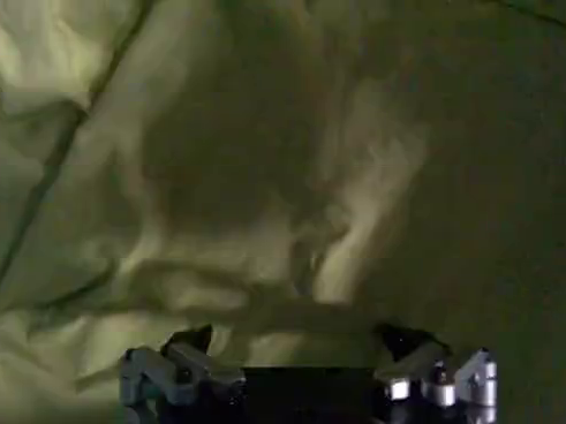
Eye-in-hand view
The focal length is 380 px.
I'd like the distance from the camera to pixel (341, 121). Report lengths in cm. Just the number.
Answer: 18.4
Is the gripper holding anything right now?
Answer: No, its jaws are apart with nothing visible gripped between them.
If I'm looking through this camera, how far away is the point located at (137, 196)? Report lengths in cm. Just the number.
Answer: 18.4
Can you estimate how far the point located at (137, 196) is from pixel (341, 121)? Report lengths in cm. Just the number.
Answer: 10.5
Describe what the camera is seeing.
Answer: The view is dim and filled with wrinkled, olive-green or khaki material that looks like fabric. Dark shadows cover much of it, especially on the right. The two jaws of a black and silver gripper show along the bottom edge.
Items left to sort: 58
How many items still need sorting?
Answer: There are 58 items left to sort.
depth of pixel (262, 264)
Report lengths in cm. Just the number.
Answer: 18.2
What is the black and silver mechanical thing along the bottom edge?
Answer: The robot's gripper
